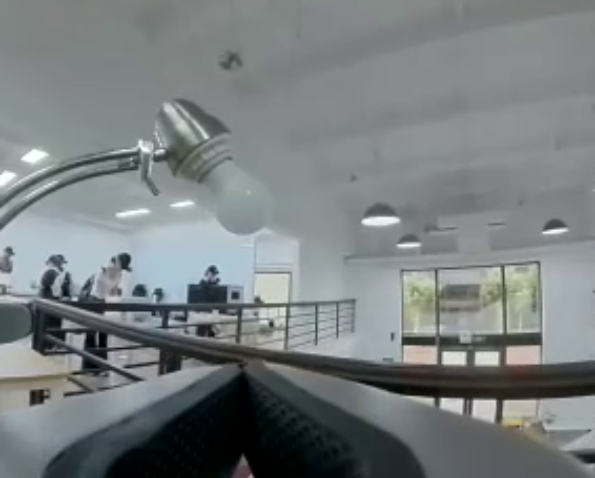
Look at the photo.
Q: What distance is the point at (204,32) from the camera at (metres)?
A: 2.75
Q: Please report the distance between the lens and the point at (459,220). (in metres)
A: 6.65
Q: Guess how far the point at (505,144) is from the lens. (in metres)
A: 4.85
Q: So is the point at (326,13) further from the camera than 1 m, would you say?
A: yes
Q: Report the depth value at the point at (425,43). (in metres)
A: 3.07
Q: Is the point at (463,333) less than 5 m out from the lens?
A: no
Q: Guess how far the point at (461,293) is from the lens. (in metres)
A: 7.82
Q: What is the distance between the point at (461,293) and the point at (459,220), measured point to point (metres)?
A: 2.23
